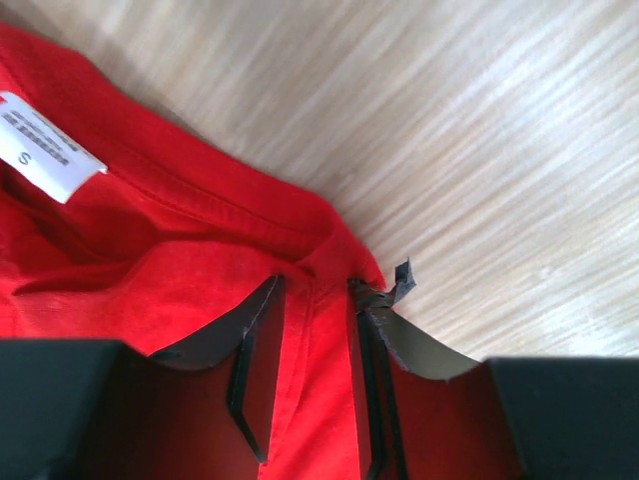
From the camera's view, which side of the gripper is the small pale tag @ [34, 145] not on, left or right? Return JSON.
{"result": "right"}
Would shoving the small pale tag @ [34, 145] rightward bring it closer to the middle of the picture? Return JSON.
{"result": "yes"}
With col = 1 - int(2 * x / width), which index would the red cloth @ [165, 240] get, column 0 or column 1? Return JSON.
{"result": "column 1"}
